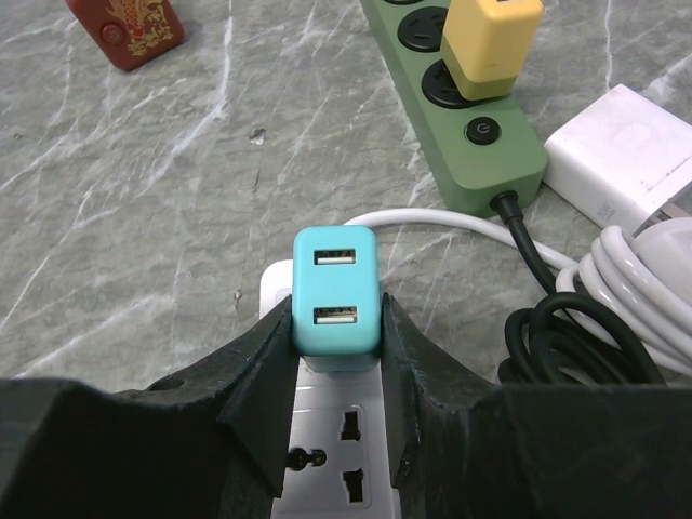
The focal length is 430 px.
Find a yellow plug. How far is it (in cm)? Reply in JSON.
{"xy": [492, 43], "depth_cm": 17.0}
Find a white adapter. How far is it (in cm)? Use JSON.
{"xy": [638, 168], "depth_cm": 17.3}
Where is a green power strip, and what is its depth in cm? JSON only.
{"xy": [476, 130], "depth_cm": 19.2}
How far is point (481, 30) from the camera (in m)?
0.17
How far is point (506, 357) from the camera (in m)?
0.18
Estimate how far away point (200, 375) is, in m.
0.08
